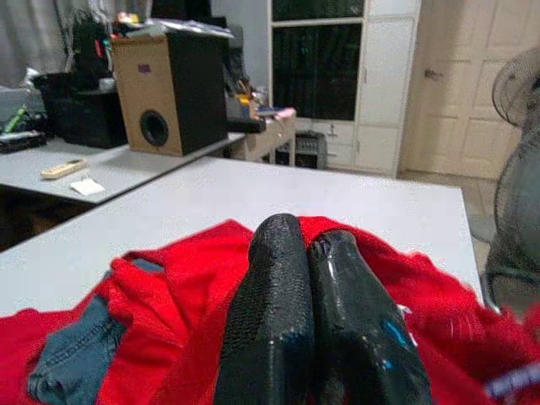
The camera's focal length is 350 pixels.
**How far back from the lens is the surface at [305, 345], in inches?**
2.2

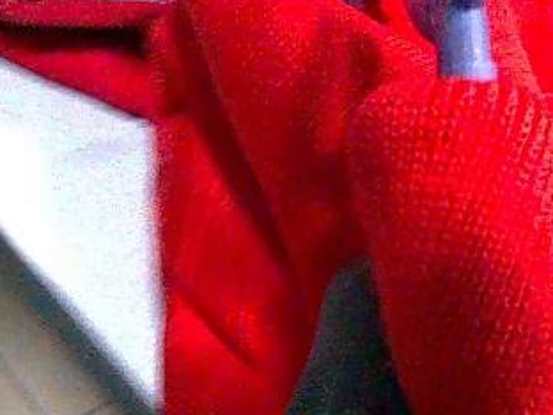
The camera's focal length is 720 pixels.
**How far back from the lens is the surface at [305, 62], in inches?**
4.2

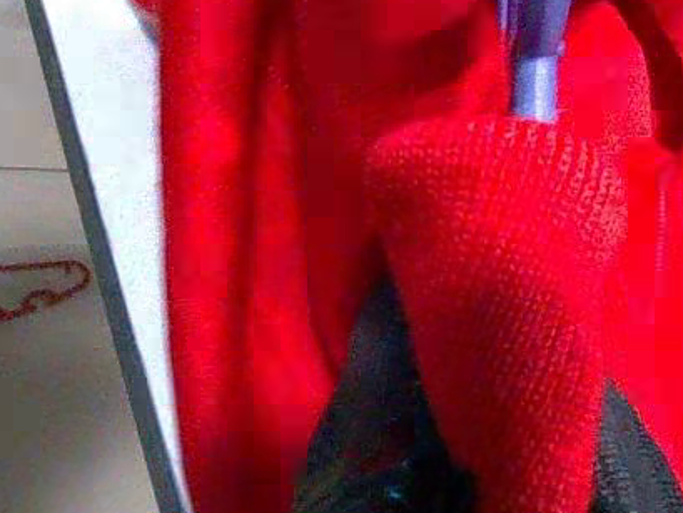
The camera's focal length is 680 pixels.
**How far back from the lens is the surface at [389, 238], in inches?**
2.4

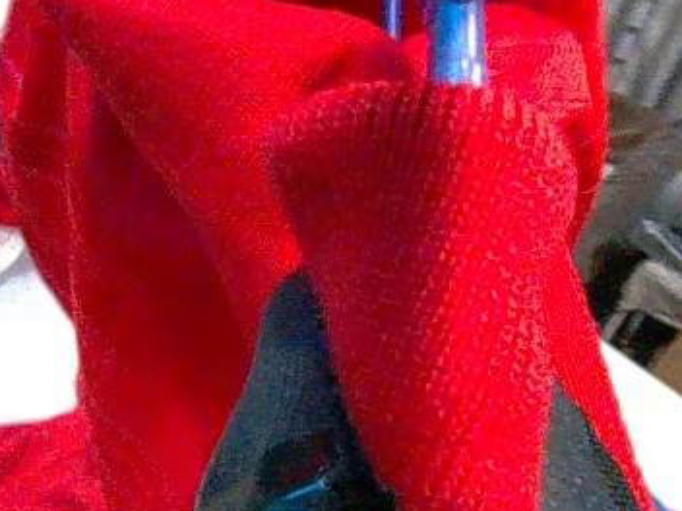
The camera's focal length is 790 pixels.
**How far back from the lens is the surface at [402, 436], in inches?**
2.2

